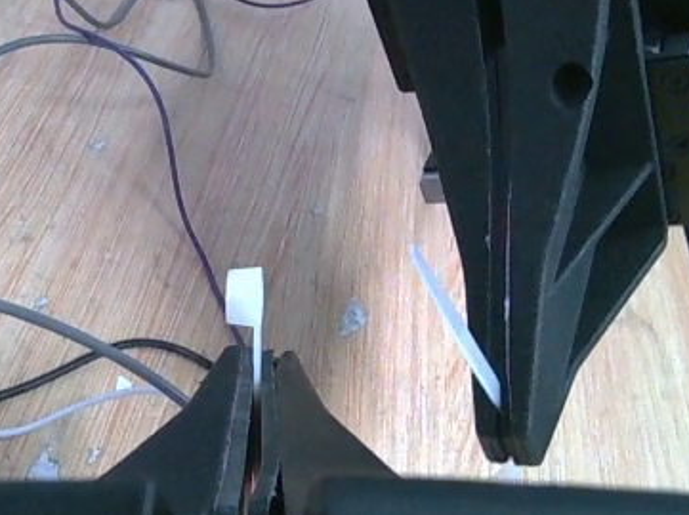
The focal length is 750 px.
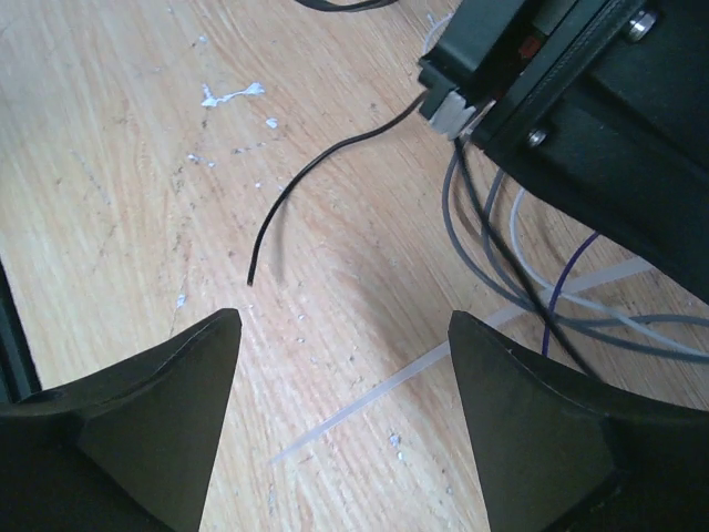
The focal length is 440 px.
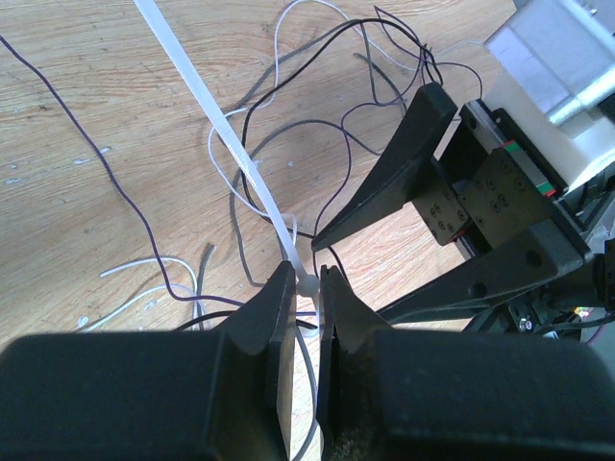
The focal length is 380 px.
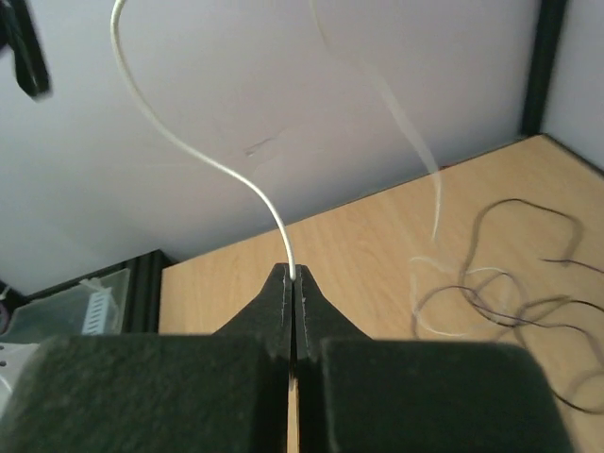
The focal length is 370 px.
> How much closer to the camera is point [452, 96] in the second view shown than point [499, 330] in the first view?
0.076 m
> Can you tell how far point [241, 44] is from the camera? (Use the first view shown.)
~0.325 m
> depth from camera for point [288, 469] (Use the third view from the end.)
~0.205 m
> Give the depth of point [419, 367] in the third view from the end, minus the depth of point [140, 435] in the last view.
0.163 m
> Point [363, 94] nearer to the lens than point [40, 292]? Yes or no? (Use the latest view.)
Yes
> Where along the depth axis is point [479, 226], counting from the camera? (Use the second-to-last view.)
~0.208 m
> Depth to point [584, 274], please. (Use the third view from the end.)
~0.174 m
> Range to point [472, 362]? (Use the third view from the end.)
~0.124 m
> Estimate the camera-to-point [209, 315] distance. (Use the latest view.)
~0.562 m
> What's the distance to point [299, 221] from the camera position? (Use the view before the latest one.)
~0.318 m
